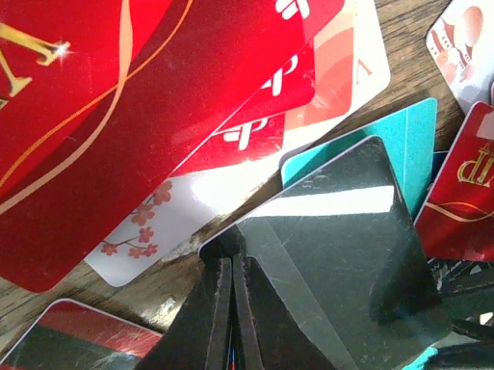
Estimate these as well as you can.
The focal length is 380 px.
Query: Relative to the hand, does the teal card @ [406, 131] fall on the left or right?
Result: right
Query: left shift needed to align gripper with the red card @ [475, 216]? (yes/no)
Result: no
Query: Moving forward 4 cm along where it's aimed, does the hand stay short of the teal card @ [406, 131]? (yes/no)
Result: no
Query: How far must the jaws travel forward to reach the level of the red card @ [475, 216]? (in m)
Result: approximately 0.039 m
